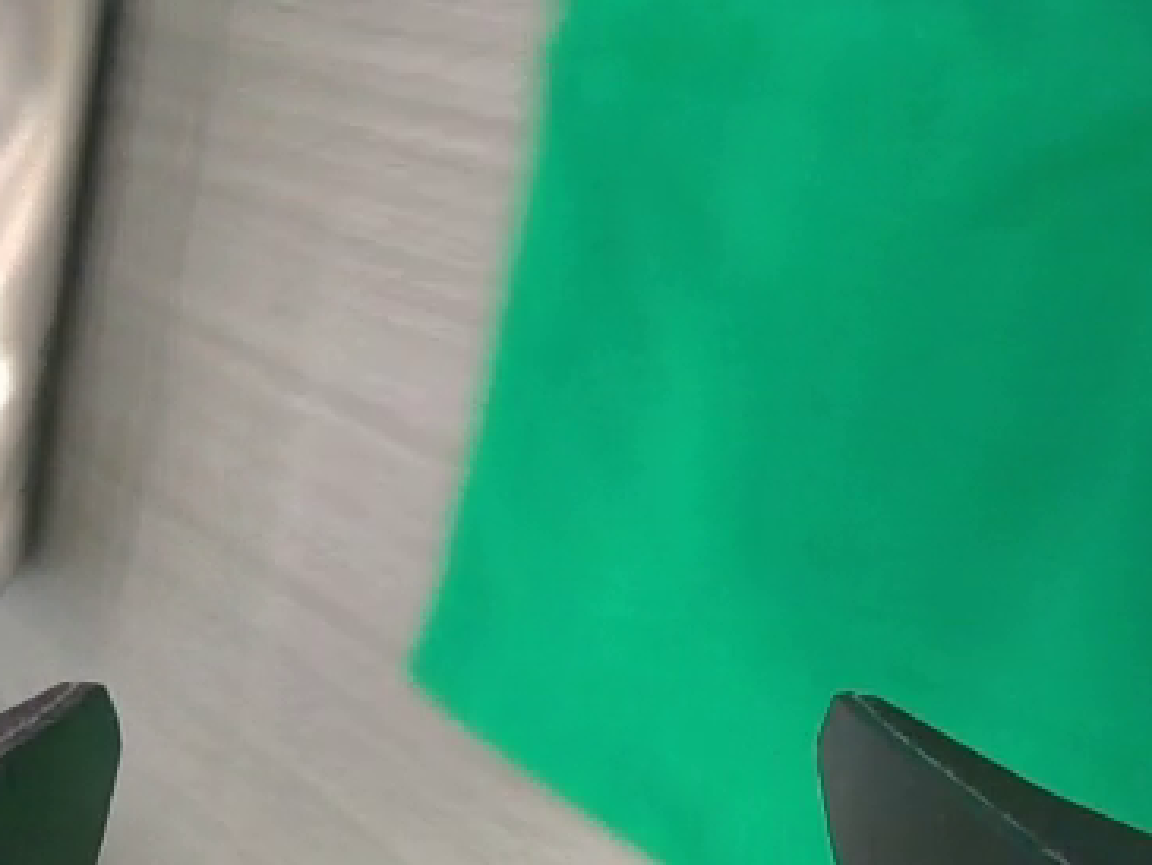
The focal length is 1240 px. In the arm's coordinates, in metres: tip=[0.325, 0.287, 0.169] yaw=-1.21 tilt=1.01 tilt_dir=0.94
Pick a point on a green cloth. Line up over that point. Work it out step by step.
Green cloth: at (992, 339)
Going straight down, the gripper lands at: (926, 610)
Gap right in the picture ≈ 0.011 m
Gap up in the picture ≈ 0.056 m
Picture right, in the arm's axes = (cos(yaw), sin(yaw)) = (cos(-1.21), sin(-1.21)) = (0.353, -0.936)
Picture up, in the arm's axes = (-sin(yaw), cos(yaw)) = (0.936, 0.353)
Move = gap right · picture right + gap up · picture up = 0.011 · (0.353, -0.936) + 0.056 · (0.936, 0.353) = (0.056, 0.009) m
Target = tip + move = (0.325, 0.287) + (0.056, 0.009) = (0.381, 0.296) m
Distance to move = √(0.056² + 0.009²) = 0.057 m
Lined up before moving (within 0.02 m)? 0.057 ≥ 0.02, so no
